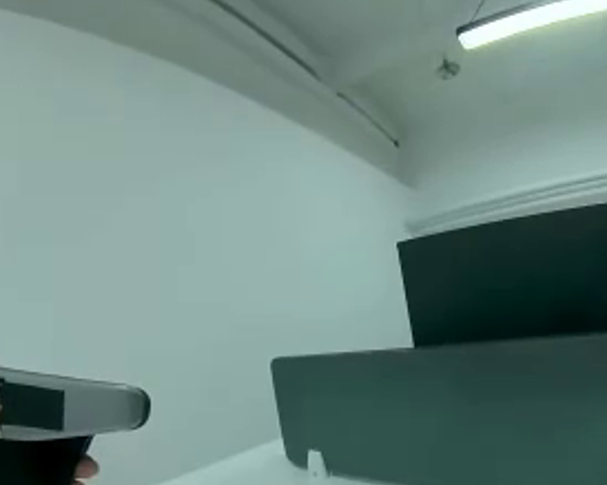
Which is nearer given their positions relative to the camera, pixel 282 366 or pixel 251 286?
pixel 282 366

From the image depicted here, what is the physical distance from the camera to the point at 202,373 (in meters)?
1.50

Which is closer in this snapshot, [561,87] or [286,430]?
[286,430]

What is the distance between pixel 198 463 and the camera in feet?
4.30

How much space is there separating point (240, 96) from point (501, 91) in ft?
8.42

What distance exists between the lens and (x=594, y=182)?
217.8 cm

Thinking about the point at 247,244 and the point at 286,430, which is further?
the point at 247,244

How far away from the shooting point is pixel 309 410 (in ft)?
2.07

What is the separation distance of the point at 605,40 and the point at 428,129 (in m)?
2.01

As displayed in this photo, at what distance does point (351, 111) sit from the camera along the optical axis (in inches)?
130.73

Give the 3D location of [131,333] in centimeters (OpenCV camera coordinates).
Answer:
(-72.3, 33.8, 135.8)

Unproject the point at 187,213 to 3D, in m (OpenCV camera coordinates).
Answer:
(-0.568, -0.150, 1.720)

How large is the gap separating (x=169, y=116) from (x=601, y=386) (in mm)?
2033

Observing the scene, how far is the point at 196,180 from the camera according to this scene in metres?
1.81

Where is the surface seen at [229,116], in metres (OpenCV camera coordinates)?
(-0.456, -0.755, 2.096)

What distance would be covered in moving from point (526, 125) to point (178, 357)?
3.43m

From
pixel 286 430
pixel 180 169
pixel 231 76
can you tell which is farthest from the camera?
pixel 231 76

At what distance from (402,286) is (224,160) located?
6.053 ft

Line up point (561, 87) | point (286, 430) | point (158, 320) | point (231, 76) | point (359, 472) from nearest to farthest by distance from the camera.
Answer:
point (359, 472) < point (286, 430) < point (158, 320) < point (231, 76) < point (561, 87)

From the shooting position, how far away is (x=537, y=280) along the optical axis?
485 millimetres

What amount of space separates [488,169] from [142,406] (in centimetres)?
354.9

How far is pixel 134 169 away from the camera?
1.59 m

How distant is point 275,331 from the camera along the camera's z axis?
6.107 feet
